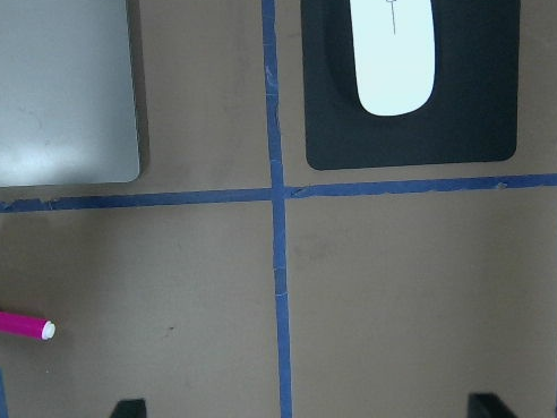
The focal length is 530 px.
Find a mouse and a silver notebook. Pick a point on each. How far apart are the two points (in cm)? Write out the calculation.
Mouse: pixel (392, 19), depth ≈ 37.4 cm
Silver notebook: pixel (17, 96), depth ≈ 40.1 cm
Offset across the image ≈ 28.3 cm
Depth offset = 40.1 − 37.4 = 2.7 cm
Total distance = √(offset across the image² + depth offset²) = √(28.3² + 2.7²) = 28.4 cm
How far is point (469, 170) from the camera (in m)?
0.418
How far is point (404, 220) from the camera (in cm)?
42.5
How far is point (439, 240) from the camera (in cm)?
42.8
